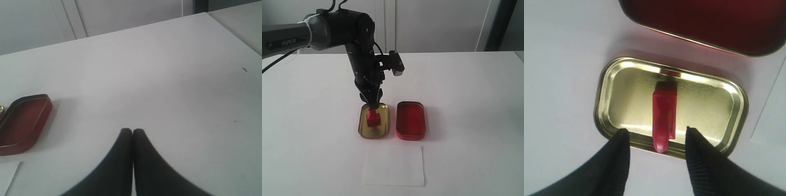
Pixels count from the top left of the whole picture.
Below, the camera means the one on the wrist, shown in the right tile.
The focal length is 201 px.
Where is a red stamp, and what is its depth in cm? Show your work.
Location: (665, 108)
Edges: (652, 116), (675, 116)
Size in the image = 675 - 652 = 23 px
True size ~ 1.9 cm
Distance = focal length * true size / size in the image = 201 * 1.9 / 23 = 16.6 cm
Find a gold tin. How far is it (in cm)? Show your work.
Location: (601, 103)
Edges: (596, 95), (742, 127)
Size in the image = sqrt((742 - 596)**2 + (127 - 95)**2) = 149 px
True size ~ 13.9 cm
Distance = focal length * true size / size in the image = 201 * 13.9 / 149 = 18.8 cm
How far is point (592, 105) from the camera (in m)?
0.203
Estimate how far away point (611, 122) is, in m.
0.202
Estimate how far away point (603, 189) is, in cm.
6.7
